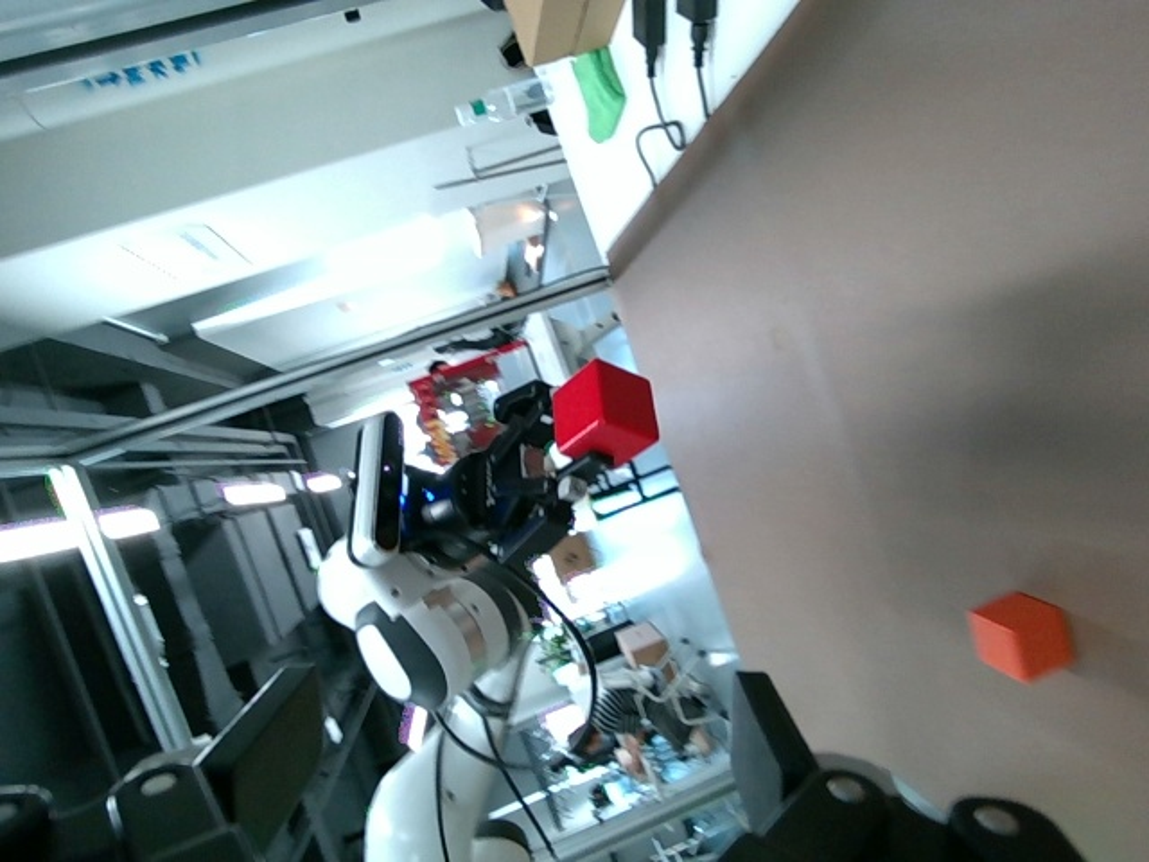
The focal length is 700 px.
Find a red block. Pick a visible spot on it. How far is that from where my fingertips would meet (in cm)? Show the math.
Where the fingertips would meet: pixel (533, 687), depth: about 16.4 cm
Red block: pixel (1018, 629), depth: about 55.6 cm
Ahead = object depth - fingertip depth = 55.6 - 16.4 = 39.2 cm
Right of the fingertips: about 36.6 cm
Down from the fingertips: about 9.8 cm
Total distance = sqrt(ahead^2 + right^2 + down^2) = sqrt(39.2^2 + 36.6^2 + 9.8^2) = 54.5 cm
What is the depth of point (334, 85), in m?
2.579
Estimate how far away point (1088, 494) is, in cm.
49.5
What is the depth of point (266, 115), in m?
2.544
